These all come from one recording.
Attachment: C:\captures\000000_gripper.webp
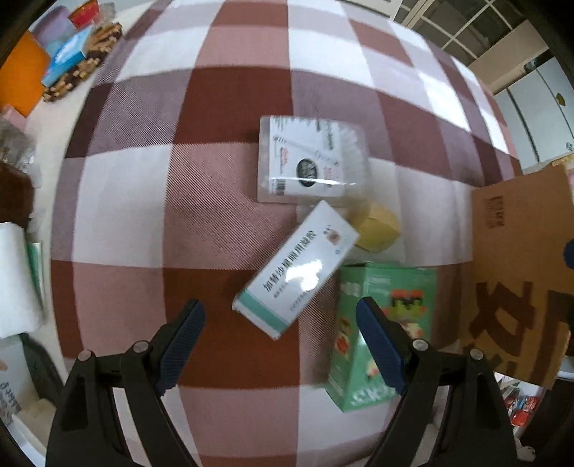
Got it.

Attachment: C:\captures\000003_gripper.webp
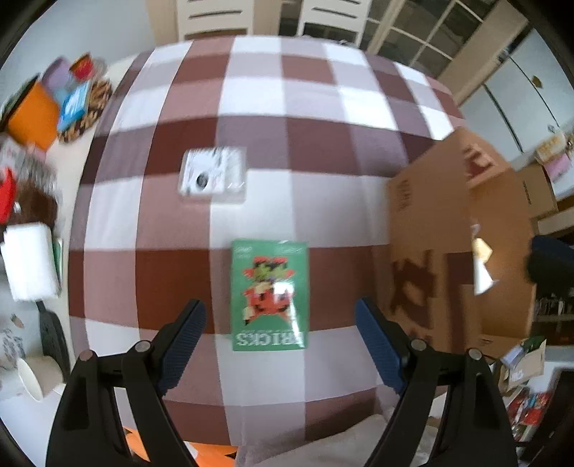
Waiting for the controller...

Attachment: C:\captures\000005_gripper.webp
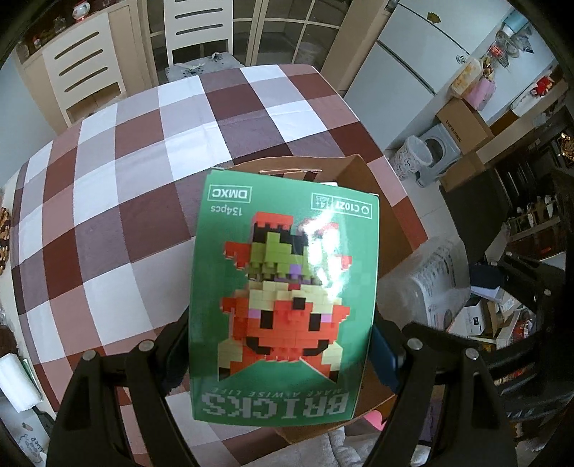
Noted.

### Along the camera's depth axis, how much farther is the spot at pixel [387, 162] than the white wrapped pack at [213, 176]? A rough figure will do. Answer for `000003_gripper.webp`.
8 cm.

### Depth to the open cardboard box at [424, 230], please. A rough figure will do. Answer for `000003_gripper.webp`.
21 cm.

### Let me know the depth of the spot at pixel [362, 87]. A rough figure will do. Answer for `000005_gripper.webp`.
130 cm.

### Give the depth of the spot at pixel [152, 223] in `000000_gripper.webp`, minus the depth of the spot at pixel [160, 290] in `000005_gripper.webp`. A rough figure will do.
-12 cm.

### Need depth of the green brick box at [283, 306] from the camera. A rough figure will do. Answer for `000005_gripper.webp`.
9 cm.

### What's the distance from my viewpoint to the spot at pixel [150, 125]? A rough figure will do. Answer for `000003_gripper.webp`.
29 cm.

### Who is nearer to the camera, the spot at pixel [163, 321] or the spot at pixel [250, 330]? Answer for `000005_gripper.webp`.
The spot at pixel [250, 330].

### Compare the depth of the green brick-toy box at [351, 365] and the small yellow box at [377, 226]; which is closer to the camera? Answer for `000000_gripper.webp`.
The green brick-toy box.

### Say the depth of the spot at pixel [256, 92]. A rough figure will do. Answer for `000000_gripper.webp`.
19 cm.

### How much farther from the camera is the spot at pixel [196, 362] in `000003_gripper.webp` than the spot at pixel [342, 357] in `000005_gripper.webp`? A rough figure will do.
15 cm.

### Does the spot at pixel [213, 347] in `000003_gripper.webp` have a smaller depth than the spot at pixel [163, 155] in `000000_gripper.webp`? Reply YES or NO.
NO.

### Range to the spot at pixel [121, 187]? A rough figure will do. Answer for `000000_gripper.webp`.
16 cm.

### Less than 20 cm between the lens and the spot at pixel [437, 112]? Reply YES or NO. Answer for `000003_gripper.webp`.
NO.

